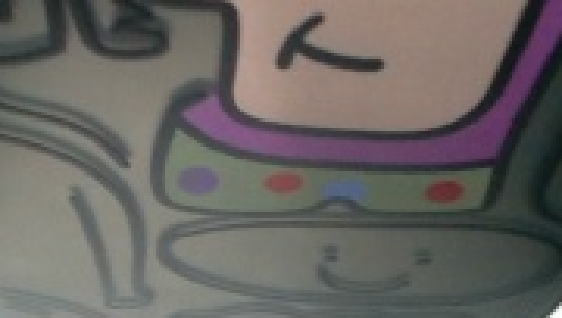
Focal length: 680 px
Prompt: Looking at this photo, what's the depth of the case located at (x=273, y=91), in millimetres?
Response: Somewhere near 52 mm.

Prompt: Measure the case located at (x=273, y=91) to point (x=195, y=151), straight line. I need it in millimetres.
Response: Roughly 10 mm.

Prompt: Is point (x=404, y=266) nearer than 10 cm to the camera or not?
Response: yes

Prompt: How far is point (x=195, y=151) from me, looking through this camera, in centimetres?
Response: Roughly 5.8 cm from the viewpoint.

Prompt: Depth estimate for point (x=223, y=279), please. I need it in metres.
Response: Point (x=223, y=279) sits about 0.077 m away.

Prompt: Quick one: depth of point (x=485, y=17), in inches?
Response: Around 1.8 in.

